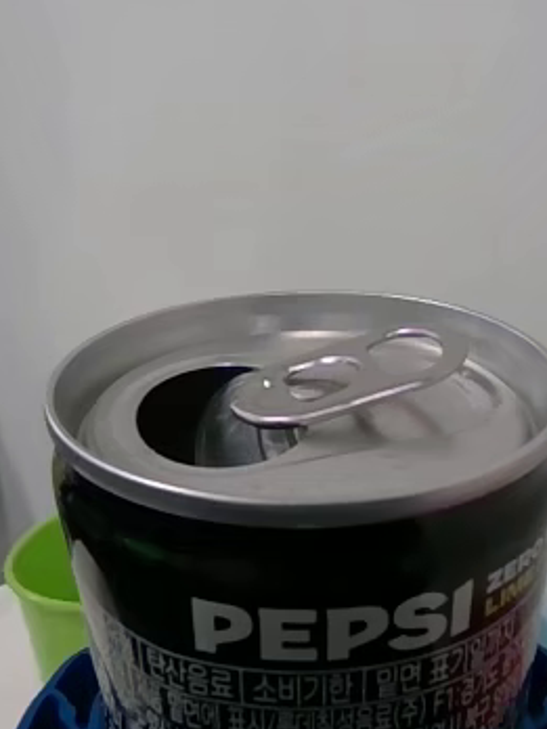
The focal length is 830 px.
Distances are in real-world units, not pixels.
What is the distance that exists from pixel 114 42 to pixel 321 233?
28.0cm

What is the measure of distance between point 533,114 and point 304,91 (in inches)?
5.85

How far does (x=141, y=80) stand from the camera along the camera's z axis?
57.3 cm

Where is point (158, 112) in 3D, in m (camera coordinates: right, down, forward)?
(-0.077, -0.170, 0.561)

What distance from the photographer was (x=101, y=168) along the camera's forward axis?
2.234 ft

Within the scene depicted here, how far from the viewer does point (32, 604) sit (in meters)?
0.383

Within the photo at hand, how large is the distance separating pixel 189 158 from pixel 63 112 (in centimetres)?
25.2

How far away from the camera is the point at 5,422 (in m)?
1.308

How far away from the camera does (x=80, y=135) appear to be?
2.320ft

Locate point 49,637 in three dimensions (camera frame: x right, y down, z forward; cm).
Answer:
(-10.5, 12.9, 38.8)

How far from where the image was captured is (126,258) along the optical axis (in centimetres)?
67.7

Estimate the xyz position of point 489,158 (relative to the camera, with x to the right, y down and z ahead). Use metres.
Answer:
(0.081, -0.077, 0.307)

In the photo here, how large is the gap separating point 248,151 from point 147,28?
144 mm

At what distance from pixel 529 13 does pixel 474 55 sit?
0.094ft

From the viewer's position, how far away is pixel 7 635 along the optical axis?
2.667ft

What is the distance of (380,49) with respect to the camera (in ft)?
1.144

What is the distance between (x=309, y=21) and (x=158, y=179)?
0.224 metres

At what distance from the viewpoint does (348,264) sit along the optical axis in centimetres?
40.4
